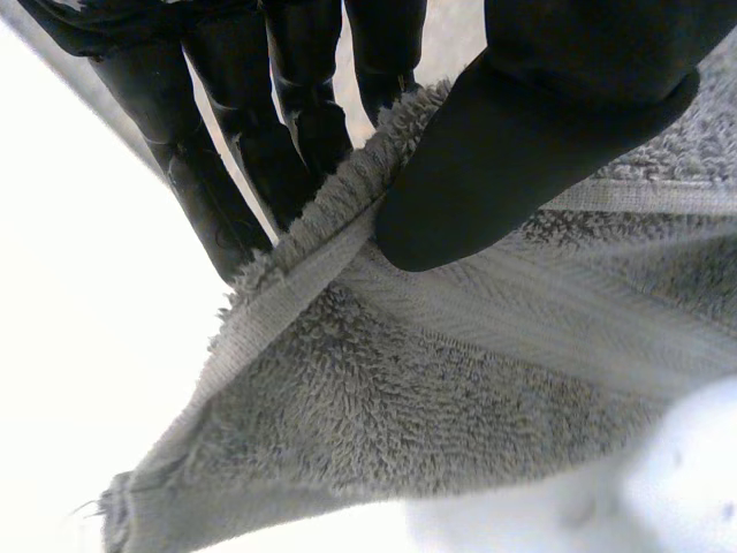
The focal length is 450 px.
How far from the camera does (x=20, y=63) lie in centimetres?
55.5

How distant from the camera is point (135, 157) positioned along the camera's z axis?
63.2cm

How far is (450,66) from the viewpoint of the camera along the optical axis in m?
0.642

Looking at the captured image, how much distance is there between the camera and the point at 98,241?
0.598 metres

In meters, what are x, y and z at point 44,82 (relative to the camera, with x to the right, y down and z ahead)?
(-0.414, -0.252, 0.570)

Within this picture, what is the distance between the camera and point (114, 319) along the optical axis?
1.949 ft

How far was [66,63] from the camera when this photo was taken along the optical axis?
0.576 metres

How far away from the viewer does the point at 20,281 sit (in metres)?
0.581

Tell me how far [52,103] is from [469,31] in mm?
561

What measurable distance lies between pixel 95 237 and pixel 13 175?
0.396 feet

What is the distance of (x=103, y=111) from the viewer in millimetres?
608

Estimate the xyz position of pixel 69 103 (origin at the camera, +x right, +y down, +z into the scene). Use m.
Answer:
(-0.393, -0.233, 0.588)

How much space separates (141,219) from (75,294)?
127mm

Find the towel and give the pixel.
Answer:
(460,392)
